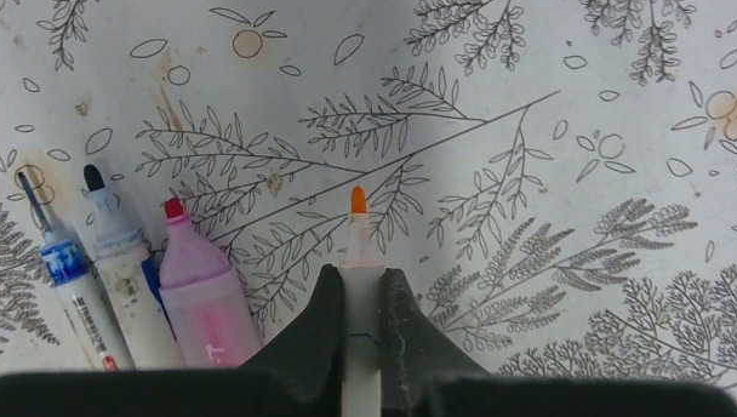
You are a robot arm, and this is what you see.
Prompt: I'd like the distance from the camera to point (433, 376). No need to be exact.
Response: 3in

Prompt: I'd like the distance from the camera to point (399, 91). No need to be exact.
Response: 6in

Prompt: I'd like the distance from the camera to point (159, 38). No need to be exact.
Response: 6in

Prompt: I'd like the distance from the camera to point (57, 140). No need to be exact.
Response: 6in

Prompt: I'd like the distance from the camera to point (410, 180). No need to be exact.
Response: 6in

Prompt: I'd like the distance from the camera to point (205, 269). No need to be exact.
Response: 6in

